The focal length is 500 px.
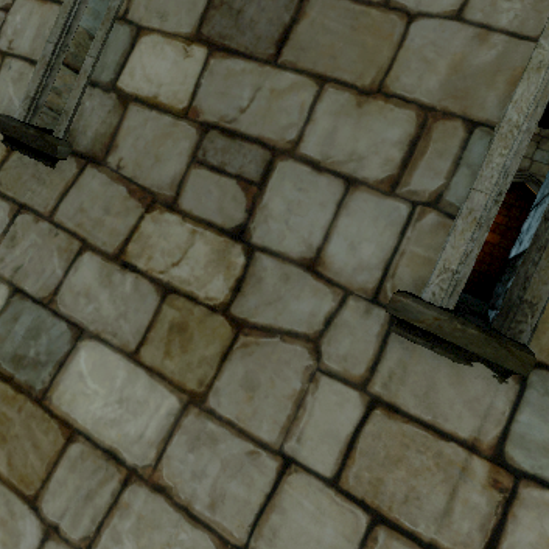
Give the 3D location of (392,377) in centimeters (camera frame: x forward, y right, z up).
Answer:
(188, 43, -37)

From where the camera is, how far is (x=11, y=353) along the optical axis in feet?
7.40

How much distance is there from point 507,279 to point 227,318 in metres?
1.12

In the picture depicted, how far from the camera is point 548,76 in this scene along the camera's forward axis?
1.80m

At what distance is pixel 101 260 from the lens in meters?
2.25

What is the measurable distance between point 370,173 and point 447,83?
1.46 feet

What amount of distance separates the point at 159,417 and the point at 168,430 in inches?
2.4

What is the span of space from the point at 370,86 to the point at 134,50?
1191 millimetres

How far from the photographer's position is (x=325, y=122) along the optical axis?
203 centimetres

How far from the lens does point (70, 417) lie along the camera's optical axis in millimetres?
2119

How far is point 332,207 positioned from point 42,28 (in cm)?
190

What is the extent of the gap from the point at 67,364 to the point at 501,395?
5.67 feet

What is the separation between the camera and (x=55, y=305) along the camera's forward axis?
7.42ft

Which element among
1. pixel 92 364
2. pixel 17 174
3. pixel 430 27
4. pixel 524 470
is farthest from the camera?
pixel 17 174

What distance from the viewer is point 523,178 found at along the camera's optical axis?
13693 millimetres

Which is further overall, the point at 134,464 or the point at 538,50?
the point at 134,464

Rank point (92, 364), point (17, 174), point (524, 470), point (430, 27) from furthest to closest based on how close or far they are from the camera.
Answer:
1. point (17, 174)
2. point (92, 364)
3. point (430, 27)
4. point (524, 470)

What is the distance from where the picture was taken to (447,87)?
1.90 meters

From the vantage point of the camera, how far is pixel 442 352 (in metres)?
1.85

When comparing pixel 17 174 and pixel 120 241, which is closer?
pixel 120 241

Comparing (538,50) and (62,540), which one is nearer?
(538,50)

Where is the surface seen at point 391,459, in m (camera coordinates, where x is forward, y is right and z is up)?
(1.82, 0.40, -0.63)

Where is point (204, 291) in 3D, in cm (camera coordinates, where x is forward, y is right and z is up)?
(211, -30, -7)
